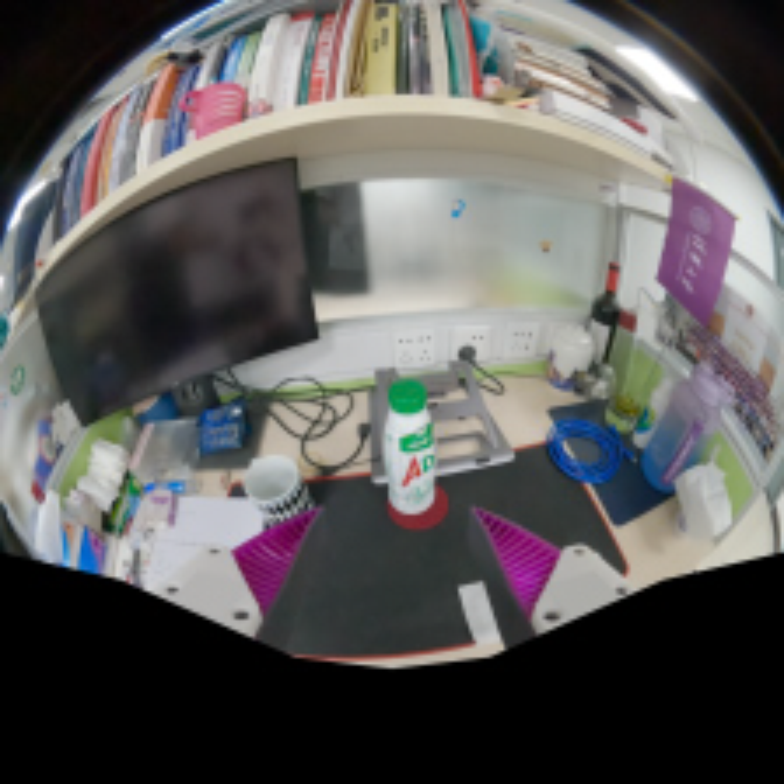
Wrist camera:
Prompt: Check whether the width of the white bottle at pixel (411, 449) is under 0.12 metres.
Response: Yes.

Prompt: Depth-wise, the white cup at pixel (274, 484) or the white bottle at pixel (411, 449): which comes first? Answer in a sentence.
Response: From the camera's viewpoint, the closer of the white cup at pixel (274, 484) and the white bottle at pixel (411, 449) is the white bottle.

